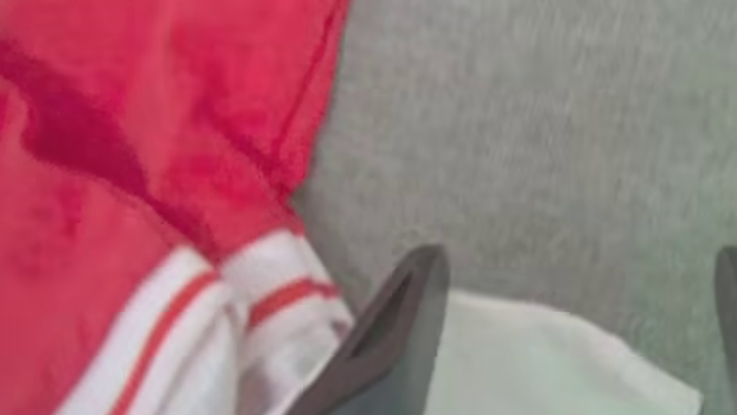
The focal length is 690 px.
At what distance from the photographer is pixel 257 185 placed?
16.1 cm

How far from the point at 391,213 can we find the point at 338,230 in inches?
0.49

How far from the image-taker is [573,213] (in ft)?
0.494

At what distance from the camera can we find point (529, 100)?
6.18 inches

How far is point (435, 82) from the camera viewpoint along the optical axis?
0.536 ft

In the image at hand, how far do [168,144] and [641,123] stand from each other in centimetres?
10.4

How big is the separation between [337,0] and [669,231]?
0.094 m

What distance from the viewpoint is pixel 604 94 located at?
0.501ft

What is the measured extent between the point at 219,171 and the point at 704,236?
0.353 ft

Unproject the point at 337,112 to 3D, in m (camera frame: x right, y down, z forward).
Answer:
(-0.007, -0.022, 0.168)

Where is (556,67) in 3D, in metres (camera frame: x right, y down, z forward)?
(0.043, -0.033, 0.156)

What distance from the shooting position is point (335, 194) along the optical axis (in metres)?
0.166

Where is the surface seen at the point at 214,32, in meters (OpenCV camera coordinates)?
(-0.033, -0.040, 0.171)

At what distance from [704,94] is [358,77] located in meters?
0.082

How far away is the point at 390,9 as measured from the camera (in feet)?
0.554

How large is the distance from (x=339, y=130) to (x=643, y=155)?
0.070 meters

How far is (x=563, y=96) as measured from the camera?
155mm

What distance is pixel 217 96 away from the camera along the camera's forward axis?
169 millimetres
